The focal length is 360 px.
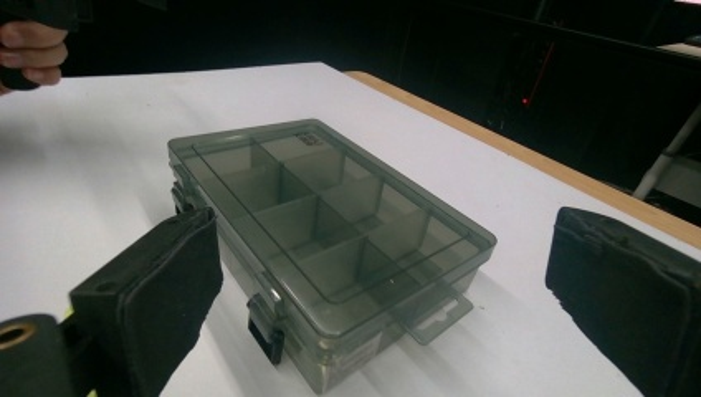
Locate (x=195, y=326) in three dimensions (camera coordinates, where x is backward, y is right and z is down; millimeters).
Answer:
(-76, -32, 27)

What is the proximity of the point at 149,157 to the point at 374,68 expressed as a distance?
1.056 m

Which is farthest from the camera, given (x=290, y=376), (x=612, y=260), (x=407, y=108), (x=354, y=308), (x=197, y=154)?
(x=407, y=108)

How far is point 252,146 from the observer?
29.5 cm

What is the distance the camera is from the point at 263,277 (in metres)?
0.172

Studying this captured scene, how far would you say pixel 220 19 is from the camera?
0.774m

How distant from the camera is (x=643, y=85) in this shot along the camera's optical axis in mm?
1418

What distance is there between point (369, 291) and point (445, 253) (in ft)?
0.186

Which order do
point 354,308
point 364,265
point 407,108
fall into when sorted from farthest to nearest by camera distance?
1. point 407,108
2. point 364,265
3. point 354,308

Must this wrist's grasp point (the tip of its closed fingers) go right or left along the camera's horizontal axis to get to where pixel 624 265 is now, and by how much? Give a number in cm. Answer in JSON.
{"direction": "right", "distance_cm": 4.3}

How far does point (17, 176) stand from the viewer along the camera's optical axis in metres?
0.282

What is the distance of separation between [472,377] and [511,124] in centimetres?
194.8

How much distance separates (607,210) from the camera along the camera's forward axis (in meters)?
0.358

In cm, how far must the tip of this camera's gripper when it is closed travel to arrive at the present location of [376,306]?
6.4

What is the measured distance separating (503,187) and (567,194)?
7.2 centimetres

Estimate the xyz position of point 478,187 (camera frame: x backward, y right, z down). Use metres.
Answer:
(-0.363, 0.130, -0.011)

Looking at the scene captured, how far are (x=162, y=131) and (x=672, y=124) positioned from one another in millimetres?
1800

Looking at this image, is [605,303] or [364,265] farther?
[364,265]

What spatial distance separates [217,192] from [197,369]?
96 mm

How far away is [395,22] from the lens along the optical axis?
1332mm

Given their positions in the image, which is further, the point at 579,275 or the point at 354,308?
the point at 354,308

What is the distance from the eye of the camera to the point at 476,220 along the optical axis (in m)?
0.316

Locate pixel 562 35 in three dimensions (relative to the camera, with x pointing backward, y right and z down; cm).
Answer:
(-101.5, 60.6, -46.3)

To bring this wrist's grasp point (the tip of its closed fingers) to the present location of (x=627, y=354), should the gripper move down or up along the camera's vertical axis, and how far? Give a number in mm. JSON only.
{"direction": "down", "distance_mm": 23}

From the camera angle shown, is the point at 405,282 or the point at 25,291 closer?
the point at 405,282

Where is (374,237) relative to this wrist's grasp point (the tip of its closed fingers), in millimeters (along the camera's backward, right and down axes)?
(-101, 6, 17)

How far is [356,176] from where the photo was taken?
0.992 ft
